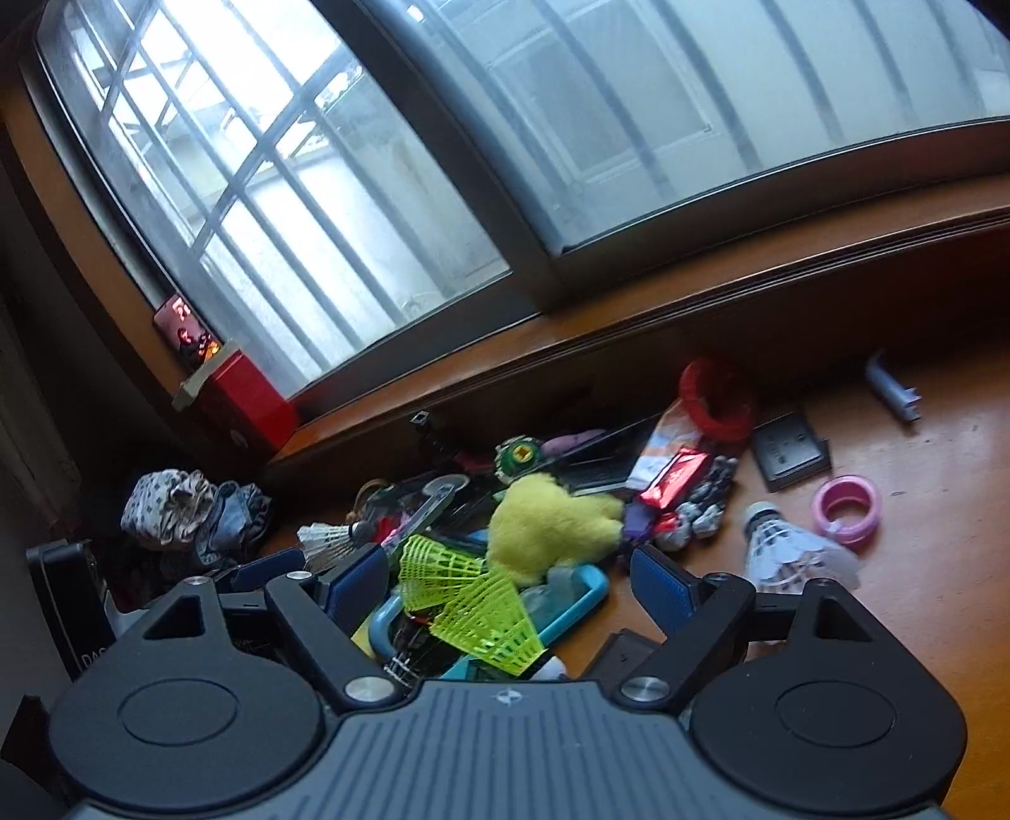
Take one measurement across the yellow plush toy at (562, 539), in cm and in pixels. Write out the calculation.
Physical size: about 8.8 cm
Endpoints: (491, 516), (608, 555)
Size in pixels = sqrt((608 - 491)^2 + (555 - 516)^2) = 123 px
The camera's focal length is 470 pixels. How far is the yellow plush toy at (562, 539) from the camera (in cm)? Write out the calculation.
Depth = focal length * physical size / size in pixels = 470 * 8.8 / 123 = 33.6 cm
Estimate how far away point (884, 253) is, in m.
0.232
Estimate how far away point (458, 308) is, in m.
0.561
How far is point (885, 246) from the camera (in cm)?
23.3
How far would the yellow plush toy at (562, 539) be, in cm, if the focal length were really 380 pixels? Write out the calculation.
Depth = focal length * physical size / size in pixels = 380 * 8.8 / 123 = 27.2 cm
